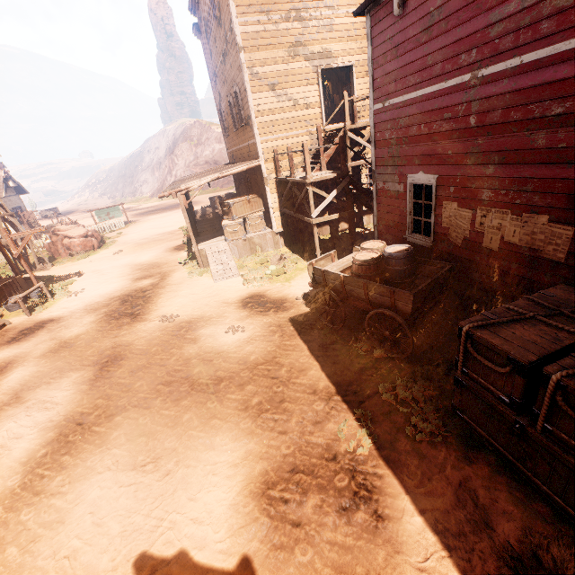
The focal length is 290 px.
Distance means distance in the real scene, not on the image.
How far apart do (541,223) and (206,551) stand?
6894mm

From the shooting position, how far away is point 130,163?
70.9 metres

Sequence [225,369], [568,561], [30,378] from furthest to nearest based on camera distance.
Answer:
1. [30,378]
2. [225,369]
3. [568,561]

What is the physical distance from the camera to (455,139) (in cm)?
573

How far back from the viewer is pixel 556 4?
3801mm

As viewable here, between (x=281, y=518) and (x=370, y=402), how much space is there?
2368 millimetres

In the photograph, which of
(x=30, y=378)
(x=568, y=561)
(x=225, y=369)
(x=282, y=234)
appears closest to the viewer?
(x=568, y=561)

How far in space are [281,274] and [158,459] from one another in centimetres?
766

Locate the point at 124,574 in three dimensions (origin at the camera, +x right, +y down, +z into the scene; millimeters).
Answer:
(-2062, 3629, 3635)

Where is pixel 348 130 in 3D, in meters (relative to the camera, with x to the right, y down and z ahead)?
(2.43, -6.29, 11.54)

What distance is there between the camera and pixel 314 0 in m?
11.2

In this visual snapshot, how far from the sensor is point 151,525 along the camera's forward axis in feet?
13.4

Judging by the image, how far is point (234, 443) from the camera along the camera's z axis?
198 inches

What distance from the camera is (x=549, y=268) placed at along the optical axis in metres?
4.78

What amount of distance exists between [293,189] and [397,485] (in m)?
10.1

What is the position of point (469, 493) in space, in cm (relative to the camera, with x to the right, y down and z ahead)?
(239, 271, 378)

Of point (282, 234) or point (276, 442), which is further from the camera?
point (282, 234)

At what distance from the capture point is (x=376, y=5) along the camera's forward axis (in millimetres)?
6613

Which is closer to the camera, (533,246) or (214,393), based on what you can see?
(533,246)

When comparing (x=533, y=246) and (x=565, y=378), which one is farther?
(x=533, y=246)

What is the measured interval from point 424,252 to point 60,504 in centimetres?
888

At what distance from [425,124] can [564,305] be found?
14.8 feet

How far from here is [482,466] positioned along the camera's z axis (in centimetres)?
403
